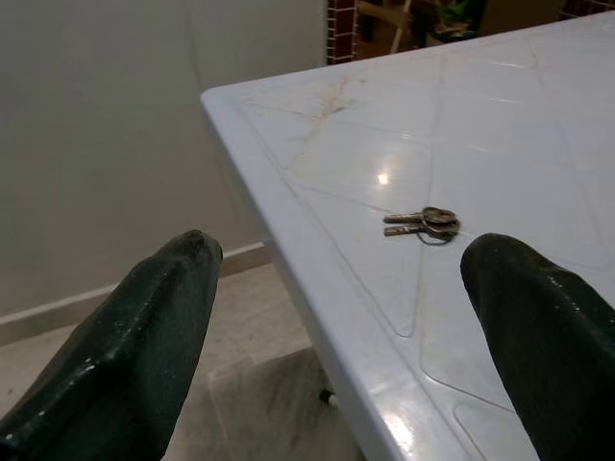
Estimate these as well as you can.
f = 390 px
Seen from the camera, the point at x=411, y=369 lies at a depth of 18 cm.
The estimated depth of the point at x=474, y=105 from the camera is 39 cm.
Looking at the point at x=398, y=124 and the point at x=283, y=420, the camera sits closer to the point at x=398, y=124.
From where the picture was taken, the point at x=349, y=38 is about 85 cm away.
